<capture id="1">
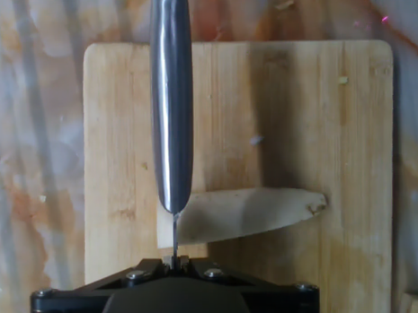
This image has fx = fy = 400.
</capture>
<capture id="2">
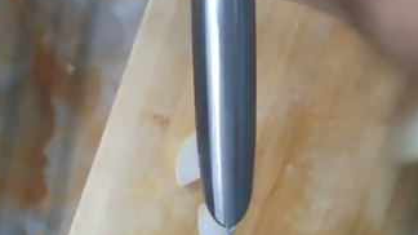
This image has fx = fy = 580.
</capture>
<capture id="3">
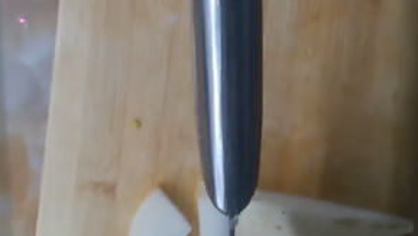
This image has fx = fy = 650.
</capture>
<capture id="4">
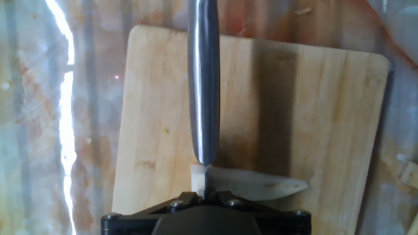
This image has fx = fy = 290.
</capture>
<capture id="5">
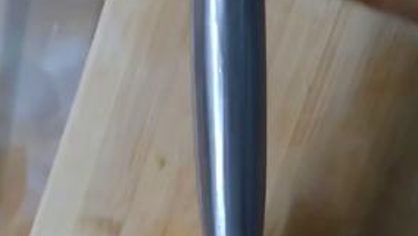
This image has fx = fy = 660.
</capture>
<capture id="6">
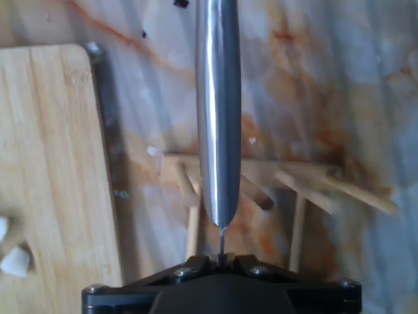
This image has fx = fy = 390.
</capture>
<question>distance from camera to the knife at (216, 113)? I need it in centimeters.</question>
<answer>The depth is 14.1 cm.</answer>
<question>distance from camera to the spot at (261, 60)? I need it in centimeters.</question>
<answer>It's about 32.6 cm away.</answer>
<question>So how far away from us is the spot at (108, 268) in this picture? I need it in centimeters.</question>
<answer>That's 31.3 cm.</answer>
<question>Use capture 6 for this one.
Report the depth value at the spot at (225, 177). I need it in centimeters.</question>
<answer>Close to 14.8 cm.</answer>
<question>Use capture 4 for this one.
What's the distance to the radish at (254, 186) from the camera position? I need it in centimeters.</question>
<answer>The depth is 25.9 cm.</answer>
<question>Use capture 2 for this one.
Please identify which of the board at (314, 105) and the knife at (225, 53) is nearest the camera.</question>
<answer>The knife is closer.</answer>
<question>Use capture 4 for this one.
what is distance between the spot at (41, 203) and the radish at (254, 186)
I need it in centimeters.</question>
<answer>Estimated: 22.8 cm.</answer>
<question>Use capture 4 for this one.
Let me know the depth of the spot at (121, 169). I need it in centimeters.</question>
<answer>Estimated at 28.7 cm.</answer>
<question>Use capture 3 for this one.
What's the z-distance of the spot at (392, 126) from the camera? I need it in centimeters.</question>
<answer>Roughly 31.8 cm.</answer>
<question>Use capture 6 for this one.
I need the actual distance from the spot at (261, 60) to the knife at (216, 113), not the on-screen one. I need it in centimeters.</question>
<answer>The distance is about 20.1 cm.</answer>
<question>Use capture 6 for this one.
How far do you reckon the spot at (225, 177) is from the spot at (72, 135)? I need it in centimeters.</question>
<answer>approx 18.0 cm</answer>
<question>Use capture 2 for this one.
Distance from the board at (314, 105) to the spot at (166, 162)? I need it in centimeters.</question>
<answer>Around 10.4 cm.</answer>
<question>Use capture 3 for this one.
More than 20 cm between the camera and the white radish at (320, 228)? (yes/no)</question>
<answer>Yes</answer>
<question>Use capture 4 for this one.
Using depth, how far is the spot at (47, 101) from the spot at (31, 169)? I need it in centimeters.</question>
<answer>7.6 cm</answer>
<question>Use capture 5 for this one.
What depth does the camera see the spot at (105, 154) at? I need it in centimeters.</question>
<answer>Somewhere near 20.6 cm.</answer>
